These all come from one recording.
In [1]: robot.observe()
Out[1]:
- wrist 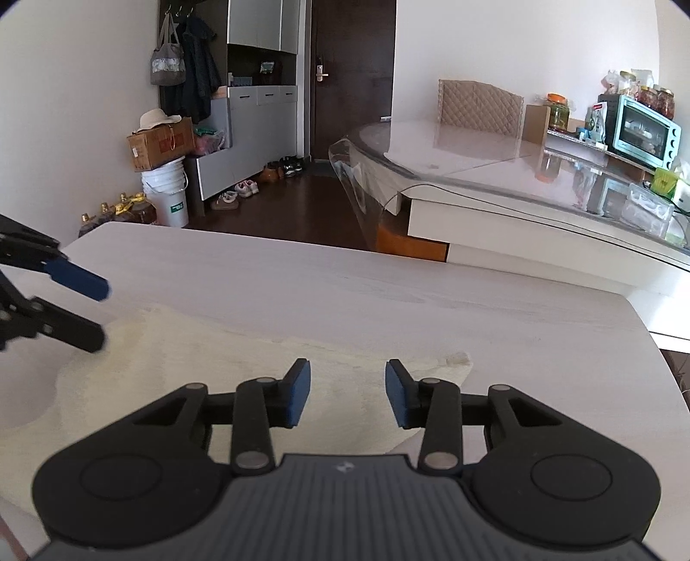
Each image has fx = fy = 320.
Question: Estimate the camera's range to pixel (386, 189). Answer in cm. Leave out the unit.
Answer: 32.4

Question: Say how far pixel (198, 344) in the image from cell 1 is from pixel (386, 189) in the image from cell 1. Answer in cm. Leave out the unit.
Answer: 23.6

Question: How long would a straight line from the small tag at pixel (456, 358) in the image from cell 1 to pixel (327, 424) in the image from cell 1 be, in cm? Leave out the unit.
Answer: 10.5

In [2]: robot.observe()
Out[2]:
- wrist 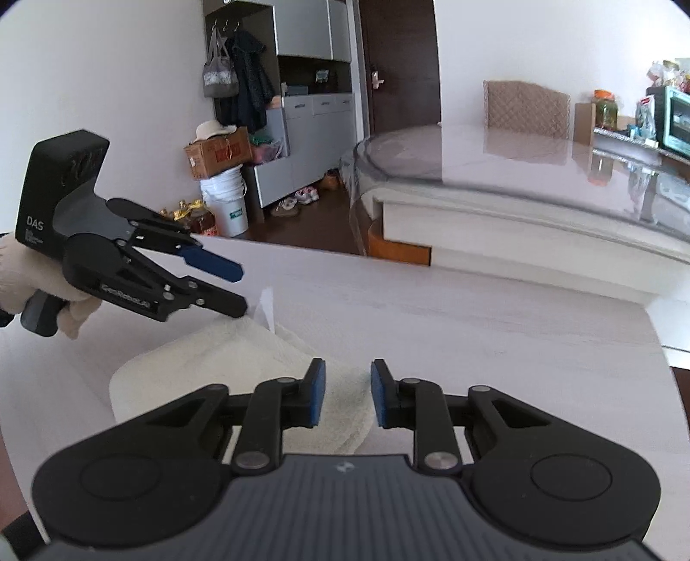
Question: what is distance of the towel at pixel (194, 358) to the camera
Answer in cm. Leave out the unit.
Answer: 20.1

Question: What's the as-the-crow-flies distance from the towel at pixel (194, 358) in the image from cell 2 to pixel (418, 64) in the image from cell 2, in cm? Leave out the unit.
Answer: 340.8

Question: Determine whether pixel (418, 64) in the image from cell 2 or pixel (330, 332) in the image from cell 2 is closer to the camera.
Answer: pixel (330, 332) in the image from cell 2

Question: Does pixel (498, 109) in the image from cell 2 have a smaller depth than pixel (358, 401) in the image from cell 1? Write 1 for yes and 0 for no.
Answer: 0

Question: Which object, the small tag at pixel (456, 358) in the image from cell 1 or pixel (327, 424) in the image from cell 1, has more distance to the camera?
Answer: small tag at pixel (456, 358) in the image from cell 1

